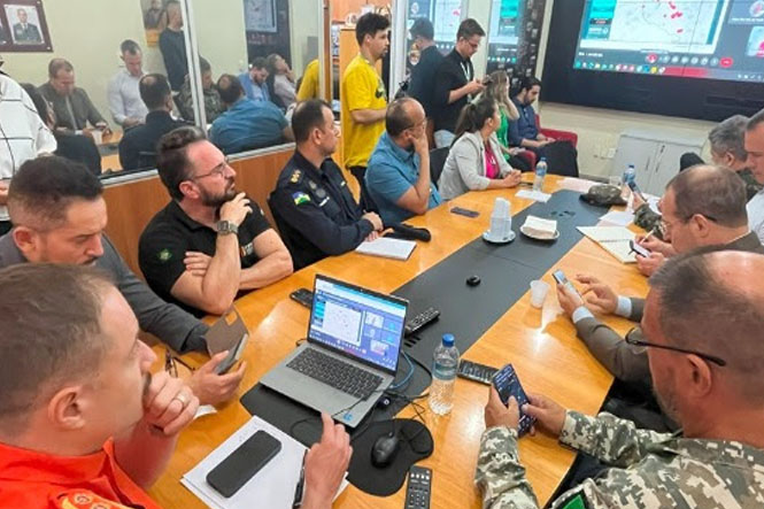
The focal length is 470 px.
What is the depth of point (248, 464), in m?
1.077
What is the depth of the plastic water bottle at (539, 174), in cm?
341.2
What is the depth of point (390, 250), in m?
2.303
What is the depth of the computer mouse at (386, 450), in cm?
113.5
